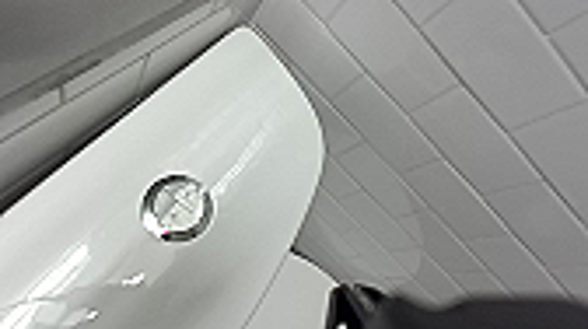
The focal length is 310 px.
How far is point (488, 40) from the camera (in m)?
0.303
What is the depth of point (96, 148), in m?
0.250
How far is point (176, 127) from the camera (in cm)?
28.8
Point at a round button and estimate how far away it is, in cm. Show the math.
Position in the image: (176, 208)
Edges: (141, 206), (211, 206)
Span in the image = 211 − 141 = 70 px
True span ≈ 5.7 cm
Depth = focal length × true span / span in the image = 310 × 5.7 / 70 = 25.2 cm
